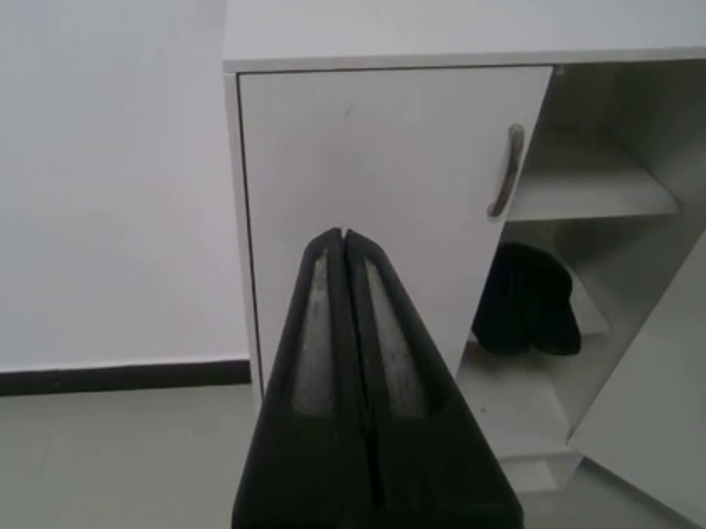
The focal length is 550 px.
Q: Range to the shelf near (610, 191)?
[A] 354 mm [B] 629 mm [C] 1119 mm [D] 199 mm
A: [B]
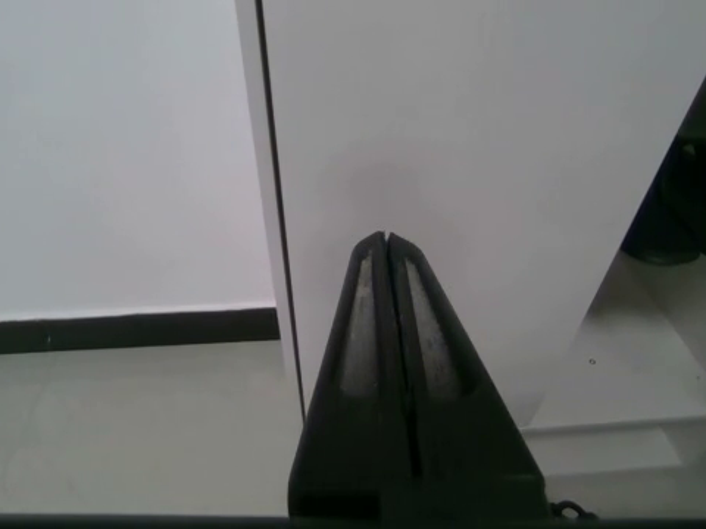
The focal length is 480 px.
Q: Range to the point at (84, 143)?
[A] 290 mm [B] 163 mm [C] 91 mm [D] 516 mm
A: [D]
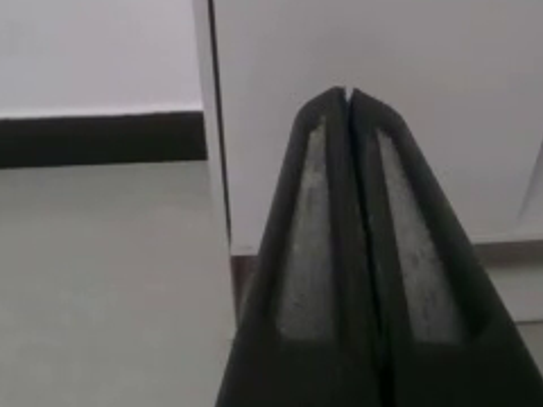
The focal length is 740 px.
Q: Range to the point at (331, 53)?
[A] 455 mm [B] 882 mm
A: [A]
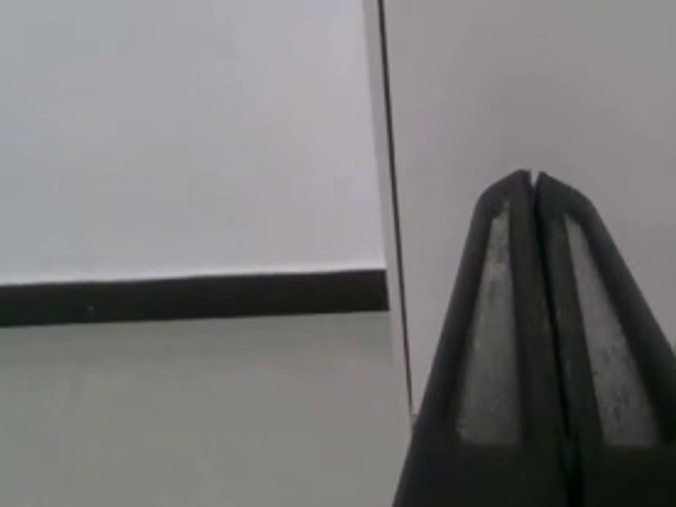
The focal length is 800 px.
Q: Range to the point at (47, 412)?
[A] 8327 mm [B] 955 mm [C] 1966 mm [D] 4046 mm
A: [B]
